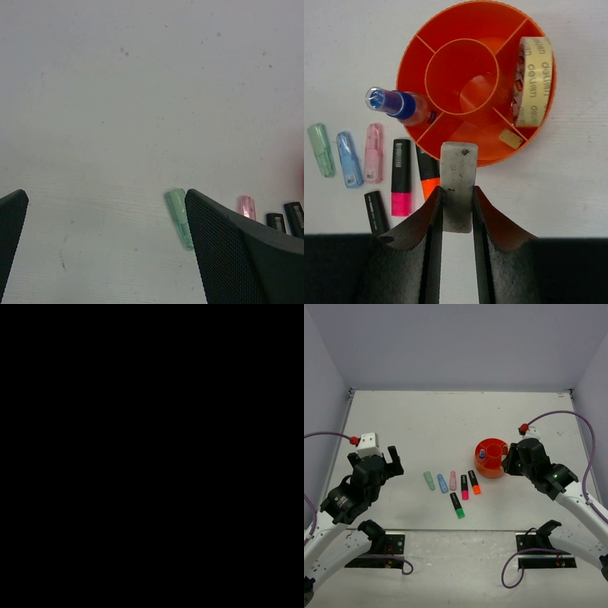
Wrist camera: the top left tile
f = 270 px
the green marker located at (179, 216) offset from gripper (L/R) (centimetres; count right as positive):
9
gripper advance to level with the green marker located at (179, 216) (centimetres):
11
